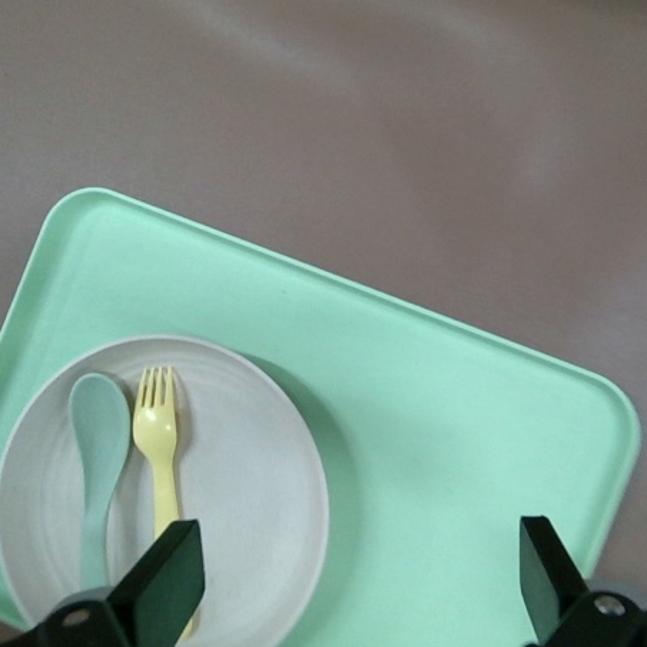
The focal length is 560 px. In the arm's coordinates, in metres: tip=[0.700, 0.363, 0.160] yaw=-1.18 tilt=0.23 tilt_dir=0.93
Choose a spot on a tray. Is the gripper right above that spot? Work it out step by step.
Tray: pixel (450, 430)
Going straight down, the gripper lands at: (410, 453)
Gap right in the image: about 0.024 m
Gap up in the image: about 0.013 m
Image right, in the arm's axes = (cos(yaw), sin(yaw)) = (cos(-1.18), sin(-1.18)) = (0.381, -0.925)
Image up, in the arm's axes = (-sin(yaw), cos(yaw)) = (0.925, 0.381)
Move = gap right * image right + gap up * image up = 0.024 * (0.381, -0.925) + 0.013 * (0.925, 0.381) = (0.021, -0.017) m
New position = tip + move = (0.700, 0.363) + (0.021, -0.017) = (0.721, 0.346) m
Length of the move = sqrt(0.021^2 + (-0.017)^2) = 0.027 m
Lined up (within 0.02 m)? 0.027 >= 0.02, so no
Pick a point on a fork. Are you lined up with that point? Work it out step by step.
Fork: pixel (155, 405)
Going straight down, the gripper lands at: (410, 453)
Gap right in the image: about -0.151 m
Gap up in the image: about 0.029 m
Image right, in the arm's axes = (cos(yaw), sin(yaw)) = (cos(-1.18), sin(-1.18)) = (0.381, -0.925)
Image up, in the arm's axes = (-sin(yaw), cos(yaw)) = (0.925, 0.381)
Move = gap right * image right + gap up * image up = -0.151 * (0.381, -0.925) + 0.029 * (0.925, 0.381) = (-0.031, 0.151) m
New position = tip + move = (0.700, 0.363) + (-0.031, 0.151) = (0.669, 0.514) m
Length of the move = sqrt((-0.031)^2 + 0.151^2) = 0.154 m
Lined up (within 0.02 m)? 0.154 >= 0.02, so no
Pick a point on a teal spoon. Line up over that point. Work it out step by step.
Teal spoon: pixel (100, 418)
Going straight down, the gripper lands at: (410, 453)
Gap right in the image: about -0.183 m
Gap up in the image: about 0.021 m
Image right, in the arm's axes = (cos(yaw), sin(yaw)) = (cos(-1.18), sin(-1.18)) = (0.381, -0.925)
Image up, in the arm's axes = (-sin(yaw), cos(yaw)) = (0.925, 0.381)
Move = gap right * image right + gap up * image up = -0.183 * (0.381, -0.925) + 0.021 * (0.925, 0.381) = (-0.050, 0.177) m
New position = tip + move = (0.700, 0.363) + (-0.050, 0.177) = (0.650, 0.540) m
Length of the move = sqrt((-0.050)^2 + 0.177^2) = 0.184 m
Lined up to begin with (within 0.02 m)? 0.184 >= 0.02, so no
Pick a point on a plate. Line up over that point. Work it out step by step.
Plate: pixel (249, 477)
Going straight down, the gripper lands at: (410, 453)
Gap right in the image: about -0.094 m
Gap up in the image: about -0.014 m
Image right, in the arm's axes = (cos(yaw), sin(yaw)) = (cos(-1.18), sin(-1.18)) = (0.381, -0.925)
Image up, in the arm's axes = (-sin(yaw), cos(yaw)) = (0.925, 0.381)
Move = gap right * image right + gap up * image up = -0.094 * (0.381, -0.925) + (-0.014) * (0.925, 0.381) = (-0.049, 0.082) m
New position = tip + move = (0.700, 0.363) + (-0.049, 0.082) = (0.651, 0.445) m
Length of the move = sqrt((-0.049)^2 + 0.082^2) = 0.096 m
Lined up to begin with (within 0.02 m)? 0.096 >= 0.02, so no
